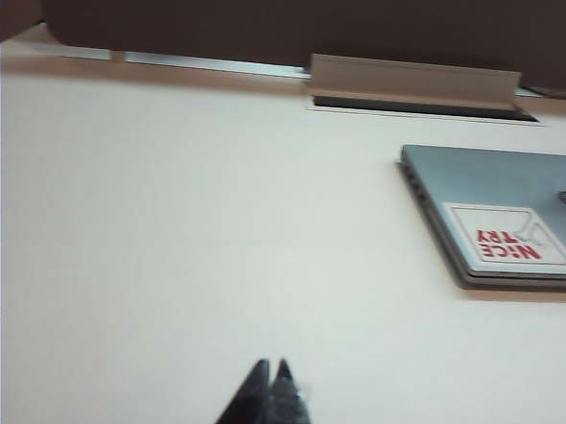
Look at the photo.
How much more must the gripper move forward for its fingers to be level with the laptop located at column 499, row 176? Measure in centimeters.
~36.8 cm.

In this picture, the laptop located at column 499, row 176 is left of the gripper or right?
Right.

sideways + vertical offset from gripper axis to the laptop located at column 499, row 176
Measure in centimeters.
Right by 20.7 cm, then down by 12.7 cm.

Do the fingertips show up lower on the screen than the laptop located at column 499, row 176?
Yes.

